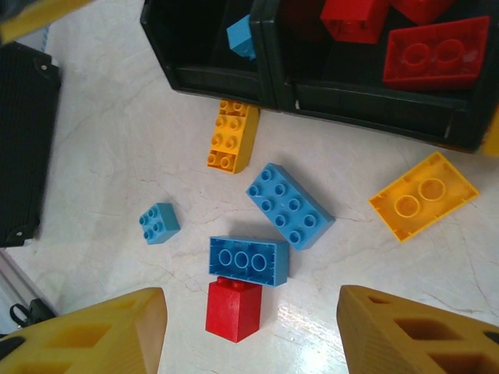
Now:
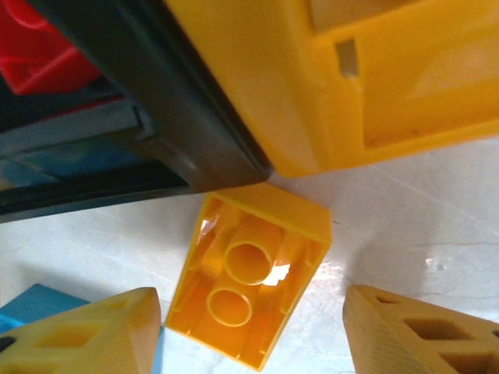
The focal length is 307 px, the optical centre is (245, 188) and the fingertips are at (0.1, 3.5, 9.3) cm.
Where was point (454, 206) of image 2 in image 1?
out of view
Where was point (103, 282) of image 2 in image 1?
[320, 181]
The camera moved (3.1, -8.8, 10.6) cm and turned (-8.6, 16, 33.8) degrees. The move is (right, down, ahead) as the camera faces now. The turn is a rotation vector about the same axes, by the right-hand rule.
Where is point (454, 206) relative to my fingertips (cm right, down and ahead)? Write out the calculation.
In image 1: out of view, so can't triangulate
Depth: about 8.2 cm
Right of the camera = (x - centre x) * depth / focal length = (454 - 245) * 8.2 / 307 = 5.6 cm
Down from the camera = (y - centre y) * depth / focal length = (206 - 188) * 8.2 / 307 = 0.5 cm
From the fingertips = (right, down, depth) - fingertips = (5.6, 0.5, 8.2) - (0.1, 3.5, 9.3) = (5.5, -3.0, -1.1) cm
Between the fingers? no
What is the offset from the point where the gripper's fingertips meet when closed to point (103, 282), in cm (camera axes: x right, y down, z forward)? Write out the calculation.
In image 1: (320, 181)
Lens distortion: small
Without the rotation = (320, 181) rotated by (8.6, -16, -33.8) degrees = (208, 121)
Shift in y = 121 - 282 = -161 px
Pixels from centre = 121 - 188 = -67 px
Depth = (focal length * move down - pixels from centre * move ahead) / shift = (307 * (-8.8) - (-67) * 10.6) / (-161) = (-2701.6 - (-710.2)) / (-161) = -1991.4 / (-161) = 12.4 cm
Right of the camera = (x - centre x) * depth / focal length = (103 - 245) * 12.4 / 307 = -5.7 cm
Down from the camera = (y - centre y) * depth / focal length = (282 - 188) * 12.4 / 307 = 3.8 cm
From the fingertips = (right, down, depth) - fingertips = (-5.7, 3.8, 12.4) - (0.1, 3.5, 9.3) = (-5.8, 0.3, 3.1) cm
Between the fingers? no
